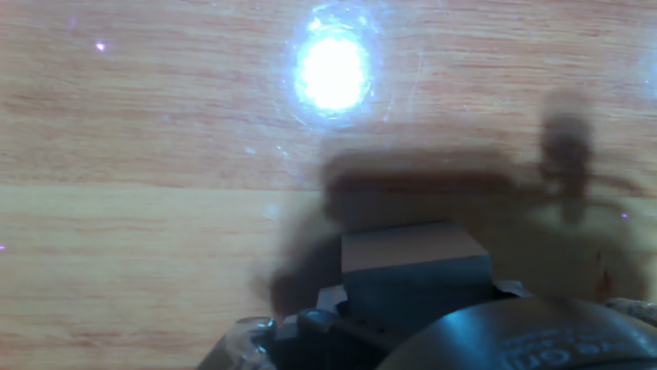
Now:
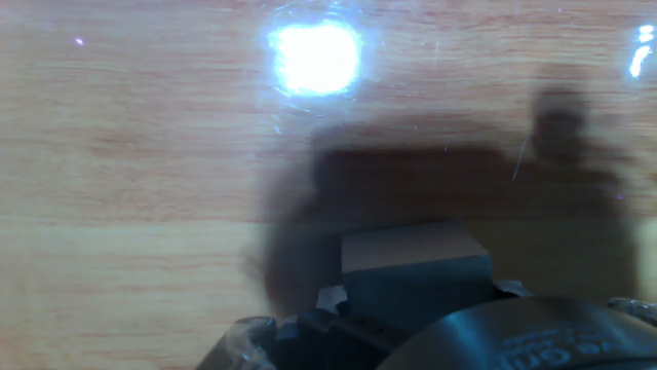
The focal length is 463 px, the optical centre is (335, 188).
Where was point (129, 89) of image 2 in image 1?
[48, 47]
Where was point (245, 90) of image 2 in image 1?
[163, 51]
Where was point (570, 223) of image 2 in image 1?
[488, 199]
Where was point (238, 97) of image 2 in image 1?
[156, 57]
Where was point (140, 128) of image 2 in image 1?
[57, 86]
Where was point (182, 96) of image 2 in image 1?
[99, 54]
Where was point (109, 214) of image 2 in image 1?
[24, 172]
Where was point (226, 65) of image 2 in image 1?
[144, 25]
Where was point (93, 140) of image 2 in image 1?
[11, 96]
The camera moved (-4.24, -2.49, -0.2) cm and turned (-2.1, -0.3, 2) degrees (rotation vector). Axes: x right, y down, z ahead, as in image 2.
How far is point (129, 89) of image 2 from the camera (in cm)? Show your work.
Same point in image 1: (48, 47)
Lens distortion: small
Corrected for the turn = (48, 47) rotated by (2.1, 0.3, -2) degrees = (43, 39)
Parallax in x = 43 − 129 = -86 px
Pixels from centre = 43 − 335 = -292 px
Depth = (focal length × move right − pixels from centre × move ahead) ÷ parallax = (463 × (-4.24) − (-292) × (-0.2)) ÷ (-86) = (-1963.12 − 58.4) ÷ (-86) = -2021.52 ÷ (-86) = 23.5 cm
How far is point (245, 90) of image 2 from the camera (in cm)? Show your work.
Same point in image 1: (163, 51)
Lens distortion: small
Corrected for the turn = (163, 51) rotated by (2.1, 0.3, -2) degrees = (159, 39)
Parallax in x = 159 − 245 = -86 px
Pixels from centre = 159 − 335 = -176 px
Depth = (focal length × move right − pixels from centre × move ahead) ÷ parallax = (463 × (-4.24) − (-176) × (-0.2)) ÷ (-86) = (-1963.12 − 35.2) ÷ (-86) = -1998.32 ÷ (-86) = 23.2 cm
